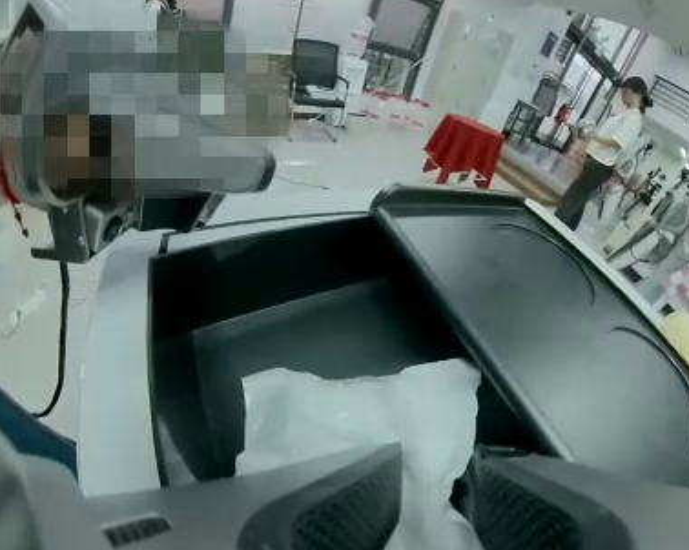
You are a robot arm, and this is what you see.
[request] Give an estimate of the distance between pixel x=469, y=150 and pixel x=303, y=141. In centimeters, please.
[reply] 182.8
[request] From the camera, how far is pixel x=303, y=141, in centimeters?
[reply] 303.5
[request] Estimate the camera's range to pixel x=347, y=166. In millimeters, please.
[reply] 2631
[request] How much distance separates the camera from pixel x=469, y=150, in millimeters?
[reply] 1981
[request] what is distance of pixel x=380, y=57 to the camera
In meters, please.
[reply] 3.584
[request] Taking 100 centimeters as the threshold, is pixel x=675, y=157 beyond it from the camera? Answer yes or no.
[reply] yes
